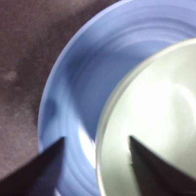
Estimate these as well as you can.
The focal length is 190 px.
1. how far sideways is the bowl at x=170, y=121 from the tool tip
Right: 6 centimeters.
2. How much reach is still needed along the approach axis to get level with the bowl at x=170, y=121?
4 centimeters.
